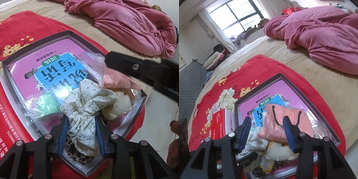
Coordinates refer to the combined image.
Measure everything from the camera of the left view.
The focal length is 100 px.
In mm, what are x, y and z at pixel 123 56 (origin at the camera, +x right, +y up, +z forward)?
(33, 31, 87)

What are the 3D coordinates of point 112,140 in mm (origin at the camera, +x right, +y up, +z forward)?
(19, -42, 72)

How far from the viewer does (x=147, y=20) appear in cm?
37.6

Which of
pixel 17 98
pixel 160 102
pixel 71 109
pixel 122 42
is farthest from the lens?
pixel 160 102

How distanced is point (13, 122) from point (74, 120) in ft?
0.240

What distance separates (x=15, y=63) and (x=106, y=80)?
228 mm

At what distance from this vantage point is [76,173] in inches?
5.06

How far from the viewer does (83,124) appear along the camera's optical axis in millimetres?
102

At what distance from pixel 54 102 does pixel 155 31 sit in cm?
63.8

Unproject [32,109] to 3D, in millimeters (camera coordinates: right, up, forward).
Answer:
(-87, -30, 131)

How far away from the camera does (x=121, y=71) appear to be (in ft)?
0.295

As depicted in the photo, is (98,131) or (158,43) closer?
(98,131)

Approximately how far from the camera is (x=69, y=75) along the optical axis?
222 mm

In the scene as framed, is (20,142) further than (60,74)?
No

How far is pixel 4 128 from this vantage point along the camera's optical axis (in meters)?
0.073

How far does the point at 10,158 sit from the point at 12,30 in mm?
457

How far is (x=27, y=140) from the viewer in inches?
3.19

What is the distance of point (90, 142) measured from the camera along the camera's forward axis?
0.099 metres

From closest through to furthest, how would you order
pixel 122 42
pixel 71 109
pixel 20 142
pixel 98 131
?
pixel 20 142 < pixel 98 131 < pixel 71 109 < pixel 122 42

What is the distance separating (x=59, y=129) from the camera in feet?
0.281

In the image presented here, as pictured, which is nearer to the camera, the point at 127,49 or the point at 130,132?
the point at 130,132

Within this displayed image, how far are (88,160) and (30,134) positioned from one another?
0.333ft

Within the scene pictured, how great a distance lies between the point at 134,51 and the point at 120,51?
0.309 ft
